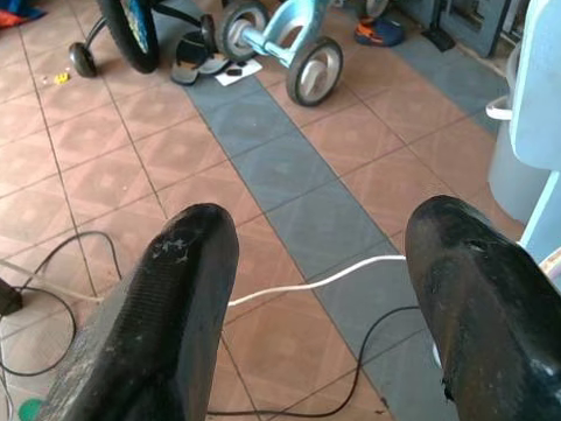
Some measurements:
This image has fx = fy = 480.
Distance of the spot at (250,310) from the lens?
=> roughly 93.7 centimeters
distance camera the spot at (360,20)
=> roughly 132.7 centimeters
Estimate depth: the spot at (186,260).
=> roughly 7.1 centimeters
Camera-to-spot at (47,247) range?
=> roughly 106.1 centimeters
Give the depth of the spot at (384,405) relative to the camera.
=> roughly 81.6 centimeters
